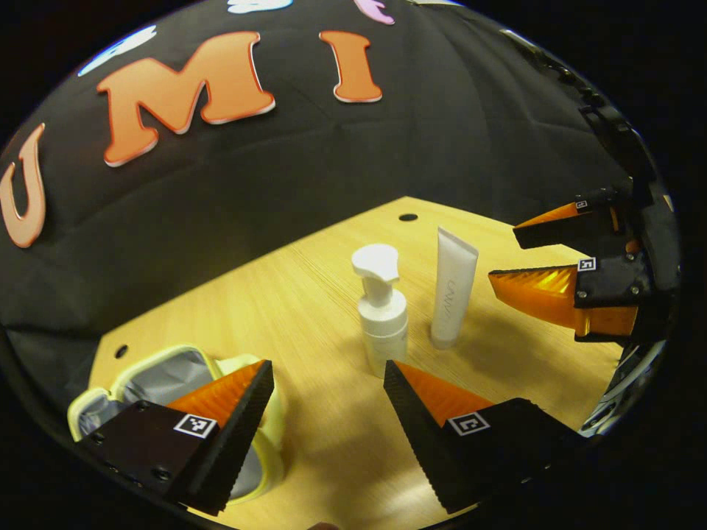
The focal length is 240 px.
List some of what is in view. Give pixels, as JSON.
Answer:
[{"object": "small yellow suitcase", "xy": [149, 375]}, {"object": "white pump bottle", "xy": [381, 316]}, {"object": "white tube", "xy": [454, 287]}]

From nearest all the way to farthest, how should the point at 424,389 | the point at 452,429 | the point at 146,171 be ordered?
the point at 452,429
the point at 424,389
the point at 146,171

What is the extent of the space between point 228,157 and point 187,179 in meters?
0.102

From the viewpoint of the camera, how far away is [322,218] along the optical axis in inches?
24.86

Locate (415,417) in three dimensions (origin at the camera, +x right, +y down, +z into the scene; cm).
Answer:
(3.1, 7.9, 8.4)

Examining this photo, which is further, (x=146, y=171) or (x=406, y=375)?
(x=146, y=171)

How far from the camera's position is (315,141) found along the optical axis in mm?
492

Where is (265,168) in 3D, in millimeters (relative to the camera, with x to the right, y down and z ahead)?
(-192, -249, 465)

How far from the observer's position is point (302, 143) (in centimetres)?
47.7

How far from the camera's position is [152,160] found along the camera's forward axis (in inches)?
11.39

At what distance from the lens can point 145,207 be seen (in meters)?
0.329

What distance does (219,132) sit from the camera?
1.149 feet

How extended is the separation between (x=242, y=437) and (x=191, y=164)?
50.8cm

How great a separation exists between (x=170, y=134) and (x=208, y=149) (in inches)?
3.89

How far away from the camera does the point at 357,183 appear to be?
24.59 inches

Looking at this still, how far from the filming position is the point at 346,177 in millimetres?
597

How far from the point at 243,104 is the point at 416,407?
57.3 centimetres

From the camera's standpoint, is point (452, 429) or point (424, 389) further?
point (424, 389)
